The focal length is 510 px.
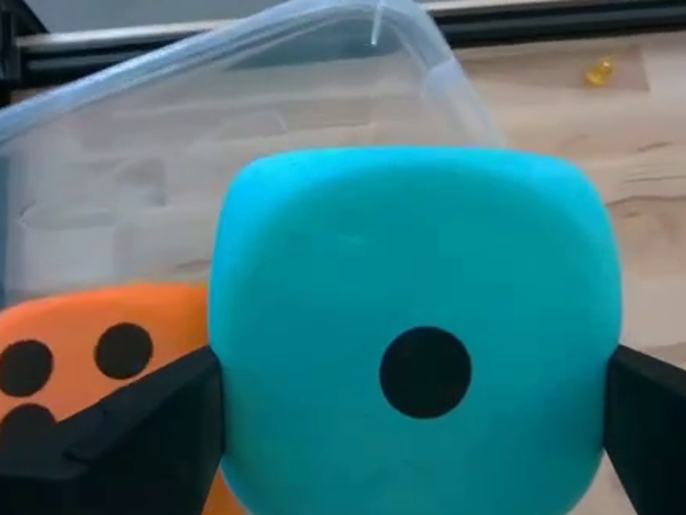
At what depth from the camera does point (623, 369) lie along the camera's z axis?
88 millimetres

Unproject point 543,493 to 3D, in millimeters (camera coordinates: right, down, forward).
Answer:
(39, 45, 94)

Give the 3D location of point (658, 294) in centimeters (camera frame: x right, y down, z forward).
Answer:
(20.7, 2.4, 32.1)

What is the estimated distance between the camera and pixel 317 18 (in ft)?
0.671

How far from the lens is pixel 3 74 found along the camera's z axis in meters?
0.336

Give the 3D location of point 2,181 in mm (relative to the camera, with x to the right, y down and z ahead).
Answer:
(-225, -50, 345)

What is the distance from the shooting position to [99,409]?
2.90 inches

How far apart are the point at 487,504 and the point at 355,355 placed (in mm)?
39

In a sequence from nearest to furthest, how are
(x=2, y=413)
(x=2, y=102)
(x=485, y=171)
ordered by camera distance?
1. (x=485, y=171)
2. (x=2, y=413)
3. (x=2, y=102)

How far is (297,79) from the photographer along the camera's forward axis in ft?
1.187

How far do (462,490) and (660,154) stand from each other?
0.343 m

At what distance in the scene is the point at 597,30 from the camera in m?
0.368

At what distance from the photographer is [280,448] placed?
95 mm

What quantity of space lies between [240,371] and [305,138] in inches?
10.86

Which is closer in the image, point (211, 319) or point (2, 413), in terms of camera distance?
point (211, 319)

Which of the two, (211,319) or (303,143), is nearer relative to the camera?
(211,319)

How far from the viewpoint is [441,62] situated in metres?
0.196

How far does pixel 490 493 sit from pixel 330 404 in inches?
1.40

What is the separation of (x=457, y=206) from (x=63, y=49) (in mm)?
362

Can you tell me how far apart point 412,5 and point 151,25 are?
0.239 m

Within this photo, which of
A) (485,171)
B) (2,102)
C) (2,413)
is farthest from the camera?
(2,102)

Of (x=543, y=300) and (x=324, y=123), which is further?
(x=324, y=123)

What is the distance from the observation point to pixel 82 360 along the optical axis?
0.152 m
